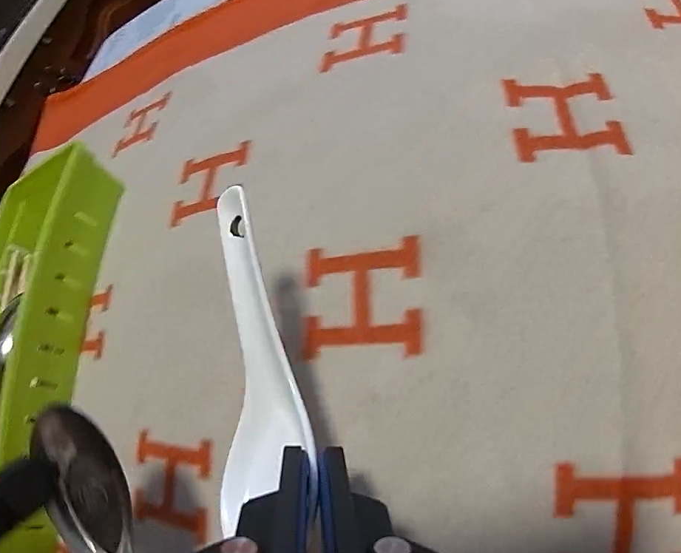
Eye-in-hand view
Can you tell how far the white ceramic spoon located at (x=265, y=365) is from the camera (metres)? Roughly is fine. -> 0.14 m
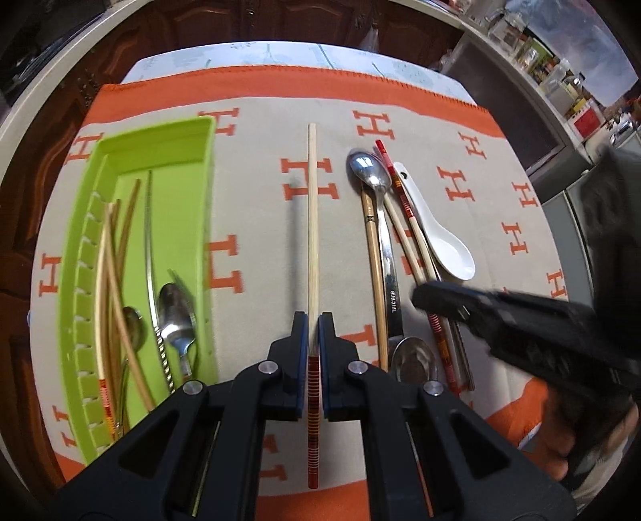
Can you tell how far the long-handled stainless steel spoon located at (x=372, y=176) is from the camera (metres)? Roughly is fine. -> 0.21 m
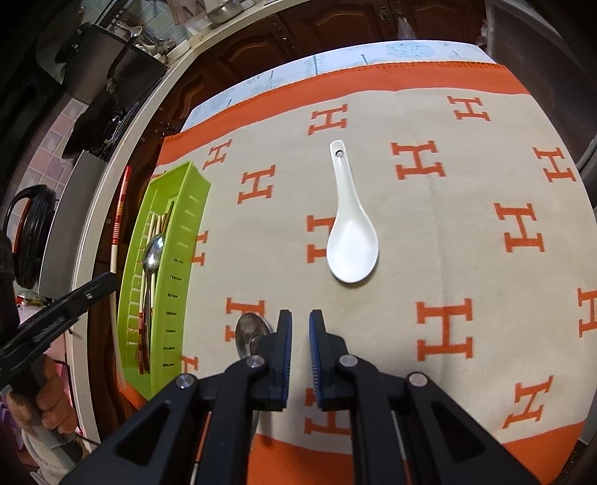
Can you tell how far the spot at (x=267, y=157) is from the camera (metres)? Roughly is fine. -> 0.26 m
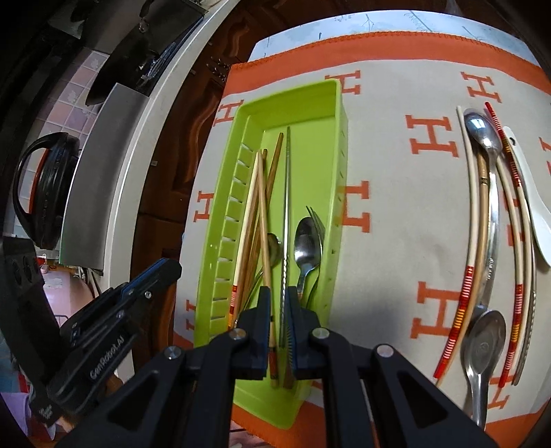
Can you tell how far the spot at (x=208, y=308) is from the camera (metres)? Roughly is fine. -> 0.19 m
